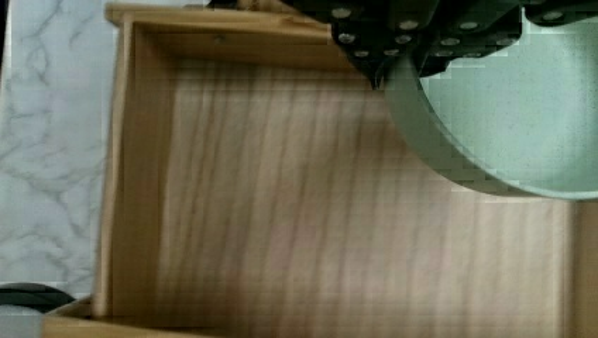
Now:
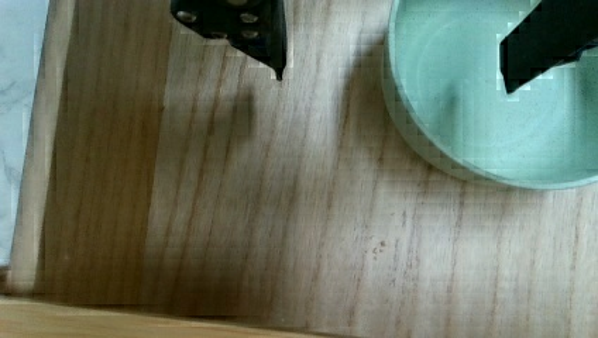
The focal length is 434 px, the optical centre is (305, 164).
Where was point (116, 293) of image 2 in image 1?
[138, 309]
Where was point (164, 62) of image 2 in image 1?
[165, 171]
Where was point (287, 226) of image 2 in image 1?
[237, 268]
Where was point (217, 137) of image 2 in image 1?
[196, 215]
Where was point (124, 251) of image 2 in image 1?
[143, 285]
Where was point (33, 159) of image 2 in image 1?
[98, 256]
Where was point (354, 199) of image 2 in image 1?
[277, 253]
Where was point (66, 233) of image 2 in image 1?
[114, 285]
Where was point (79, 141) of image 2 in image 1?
[119, 240]
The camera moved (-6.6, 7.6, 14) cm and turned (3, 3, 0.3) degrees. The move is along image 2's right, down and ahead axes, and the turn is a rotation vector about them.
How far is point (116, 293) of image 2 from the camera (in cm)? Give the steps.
Same point in image 1: (138, 309)
Lens distortion: small
Without the rotation = (138, 309) rotated by (-3, -3, -0.3) degrees = (109, 339)
Shift in y = 339 − 293 = 46 px
Pixels from centre = 339 − 164 = 175 px
Depth = (focal length × move down − pixels from centre × move ahead) ÷ shift = (434 × 7.6 − 175 × 14) ÷ 46 = (3298.4 − 2450) ÷ 46 = 848.4 ÷ 46 = 18.4 cm
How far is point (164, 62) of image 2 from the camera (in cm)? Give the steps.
Same point in image 1: (165, 171)
Lens distortion: small
Without the rotation = (165, 171) rotated by (-3, -3, -0.3) degrees = (139, 195)
Shift in y = 195 − 62 = 133 px
Pixels from centre = 195 − 164 = 31 px
Depth = (focal length × move down − pixels from centre × move ahead) ÷ shift = (434 × 7.6 − 31 × 14) ÷ 133 = (3298.4 − 434) ÷ 133 = 2864.4 ÷ 133 = 21.5 cm
